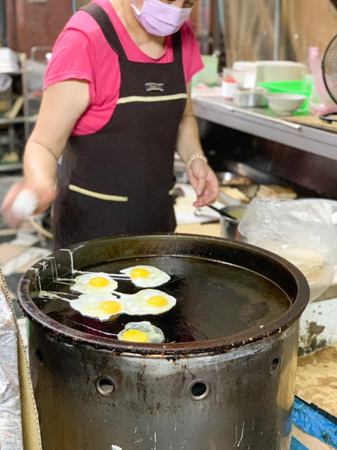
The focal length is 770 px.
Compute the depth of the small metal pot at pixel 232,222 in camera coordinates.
7.6ft
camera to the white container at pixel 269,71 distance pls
9.9ft
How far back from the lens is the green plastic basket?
9.3ft
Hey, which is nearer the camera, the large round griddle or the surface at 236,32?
The large round griddle
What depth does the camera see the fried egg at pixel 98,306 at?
6.0ft
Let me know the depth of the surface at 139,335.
5.6ft
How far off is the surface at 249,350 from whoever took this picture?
5.4ft
